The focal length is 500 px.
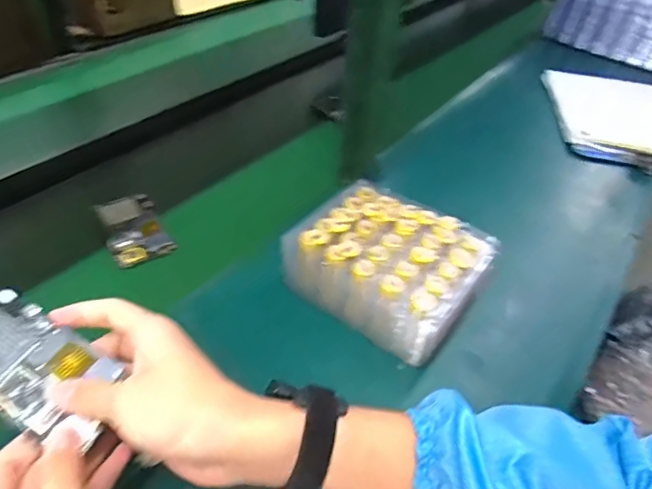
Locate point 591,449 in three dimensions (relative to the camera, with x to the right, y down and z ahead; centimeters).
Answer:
(16.1, 12.4, 30.3)

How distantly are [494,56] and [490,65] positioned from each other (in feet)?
0.094

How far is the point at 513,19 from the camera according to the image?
1341 mm

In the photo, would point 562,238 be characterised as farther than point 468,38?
No

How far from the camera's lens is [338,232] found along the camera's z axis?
0.503 meters

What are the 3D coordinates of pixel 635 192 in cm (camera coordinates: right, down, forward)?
(45.1, -7.6, 72.8)

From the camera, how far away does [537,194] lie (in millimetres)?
666

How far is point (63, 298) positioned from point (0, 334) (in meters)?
0.310

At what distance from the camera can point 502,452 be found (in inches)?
11.97

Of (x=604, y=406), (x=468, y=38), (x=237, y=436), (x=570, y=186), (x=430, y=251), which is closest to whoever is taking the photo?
(x=237, y=436)

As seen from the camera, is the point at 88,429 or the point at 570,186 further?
the point at 570,186

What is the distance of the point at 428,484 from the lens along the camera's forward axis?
301 mm

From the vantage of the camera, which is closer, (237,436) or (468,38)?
(237,436)

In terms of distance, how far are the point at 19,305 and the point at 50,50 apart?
769 mm

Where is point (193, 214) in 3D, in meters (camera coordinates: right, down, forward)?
(-0.185, -0.042, 0.698)

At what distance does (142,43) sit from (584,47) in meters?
1.000

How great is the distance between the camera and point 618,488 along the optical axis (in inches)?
11.34

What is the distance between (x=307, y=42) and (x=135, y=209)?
20.07 inches

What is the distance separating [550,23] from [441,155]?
0.705m

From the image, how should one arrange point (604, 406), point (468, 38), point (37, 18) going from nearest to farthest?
point (604, 406), point (37, 18), point (468, 38)

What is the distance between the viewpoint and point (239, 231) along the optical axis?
0.697m

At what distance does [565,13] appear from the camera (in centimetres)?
113.5

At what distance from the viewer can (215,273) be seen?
0.688m
